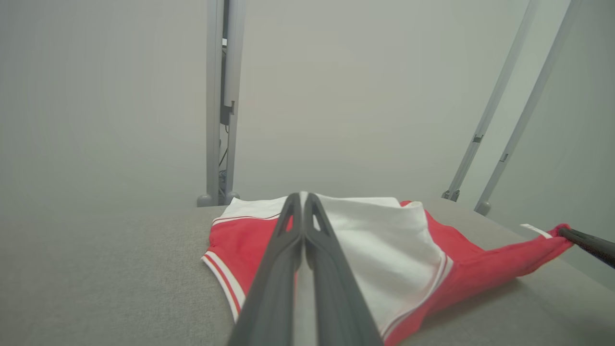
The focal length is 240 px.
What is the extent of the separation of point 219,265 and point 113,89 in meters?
0.476

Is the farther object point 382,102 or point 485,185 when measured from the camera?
point 485,185

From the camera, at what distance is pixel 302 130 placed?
0.692 metres

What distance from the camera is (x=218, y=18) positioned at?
0.505 m

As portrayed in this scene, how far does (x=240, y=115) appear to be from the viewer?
609 mm

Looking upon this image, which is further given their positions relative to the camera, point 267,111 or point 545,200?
point 545,200

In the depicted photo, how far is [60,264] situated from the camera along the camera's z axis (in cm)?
22.3

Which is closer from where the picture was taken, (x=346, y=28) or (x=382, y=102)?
(x=346, y=28)

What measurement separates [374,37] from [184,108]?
1.805 ft

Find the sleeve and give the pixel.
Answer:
[482, 272]

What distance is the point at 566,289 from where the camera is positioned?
1.092 ft

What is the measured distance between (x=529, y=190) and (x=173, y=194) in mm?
1171

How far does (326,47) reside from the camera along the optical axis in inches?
24.48

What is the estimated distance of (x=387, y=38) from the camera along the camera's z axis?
673 millimetres

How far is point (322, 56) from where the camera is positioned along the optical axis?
62.9 cm

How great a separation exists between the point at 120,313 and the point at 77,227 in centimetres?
16.6

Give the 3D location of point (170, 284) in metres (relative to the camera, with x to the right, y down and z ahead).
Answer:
(-0.136, 0.098, 0.228)

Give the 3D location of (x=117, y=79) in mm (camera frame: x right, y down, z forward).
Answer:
(-395, -220, 468)
